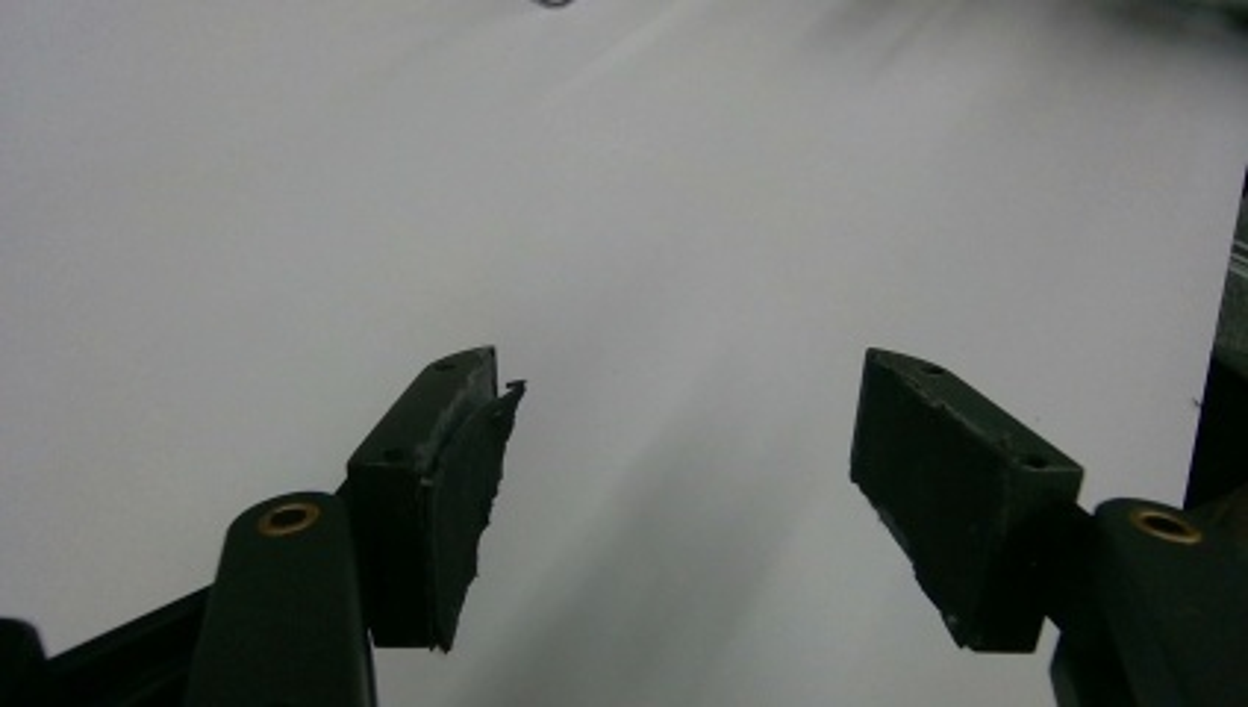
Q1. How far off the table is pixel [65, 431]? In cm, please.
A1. Its height is 0.0 cm.

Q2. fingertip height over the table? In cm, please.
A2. I'd estimate 7.7 cm.

